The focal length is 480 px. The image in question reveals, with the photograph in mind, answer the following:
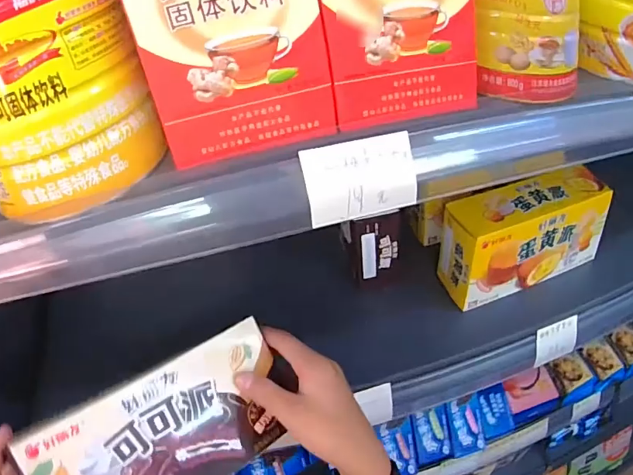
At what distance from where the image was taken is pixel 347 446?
349 mm

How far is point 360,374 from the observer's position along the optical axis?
2.402 feet

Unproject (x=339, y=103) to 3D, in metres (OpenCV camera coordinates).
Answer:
(0.017, -0.079, 0.281)

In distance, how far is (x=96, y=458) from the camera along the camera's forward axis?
0.281m

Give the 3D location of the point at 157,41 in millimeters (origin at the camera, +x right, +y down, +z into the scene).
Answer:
(-76, -102, 222)

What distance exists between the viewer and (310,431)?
0.352 metres

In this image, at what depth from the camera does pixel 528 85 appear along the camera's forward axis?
30.3cm

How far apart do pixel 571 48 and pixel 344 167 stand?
7.99 inches

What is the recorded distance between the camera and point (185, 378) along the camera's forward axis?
345 millimetres

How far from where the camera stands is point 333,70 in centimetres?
26.6

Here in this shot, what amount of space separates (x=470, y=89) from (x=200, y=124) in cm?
17.7

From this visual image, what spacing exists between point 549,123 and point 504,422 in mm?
506

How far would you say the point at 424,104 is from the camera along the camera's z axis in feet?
0.962

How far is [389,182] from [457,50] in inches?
3.78

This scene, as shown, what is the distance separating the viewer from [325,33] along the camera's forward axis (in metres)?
0.251

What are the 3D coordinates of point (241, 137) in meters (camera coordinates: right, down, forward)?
(-0.042, -0.058, 0.270)
